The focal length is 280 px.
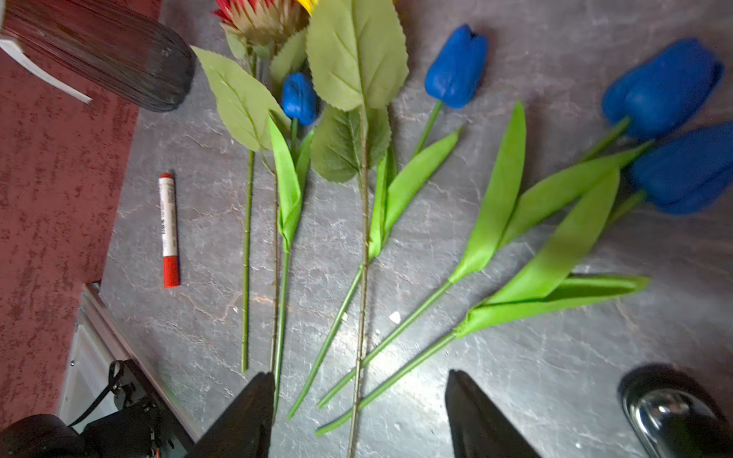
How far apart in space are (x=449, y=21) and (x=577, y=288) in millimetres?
195

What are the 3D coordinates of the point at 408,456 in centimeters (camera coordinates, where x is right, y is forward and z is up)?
(3.1, 21.5, -16.1)

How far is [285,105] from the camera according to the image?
24.8 cm

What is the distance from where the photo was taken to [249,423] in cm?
7.5

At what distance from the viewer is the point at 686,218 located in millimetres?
154

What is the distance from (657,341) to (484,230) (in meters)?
0.101

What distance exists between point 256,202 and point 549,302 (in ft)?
0.897

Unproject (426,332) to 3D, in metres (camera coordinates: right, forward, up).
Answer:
(0.044, 0.213, -0.073)

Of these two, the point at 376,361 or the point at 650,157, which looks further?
the point at 376,361

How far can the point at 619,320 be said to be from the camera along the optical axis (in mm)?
164

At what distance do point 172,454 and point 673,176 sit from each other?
509mm

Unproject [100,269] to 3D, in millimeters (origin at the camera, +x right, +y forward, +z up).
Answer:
(-516, 525, -74)

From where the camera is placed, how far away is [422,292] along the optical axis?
216 mm

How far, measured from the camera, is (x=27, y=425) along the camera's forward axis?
274mm

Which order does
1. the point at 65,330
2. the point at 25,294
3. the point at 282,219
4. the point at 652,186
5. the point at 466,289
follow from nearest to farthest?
the point at 652,186
the point at 466,289
the point at 282,219
the point at 25,294
the point at 65,330

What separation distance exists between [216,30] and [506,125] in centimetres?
37.3

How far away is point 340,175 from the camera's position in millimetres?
232

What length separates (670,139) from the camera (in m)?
0.149

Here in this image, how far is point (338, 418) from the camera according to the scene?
24.1 cm

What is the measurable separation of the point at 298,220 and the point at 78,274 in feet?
1.708

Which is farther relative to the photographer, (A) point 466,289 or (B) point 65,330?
(B) point 65,330

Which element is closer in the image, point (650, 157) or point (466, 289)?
point (650, 157)

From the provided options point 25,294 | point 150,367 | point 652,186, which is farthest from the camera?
point 25,294
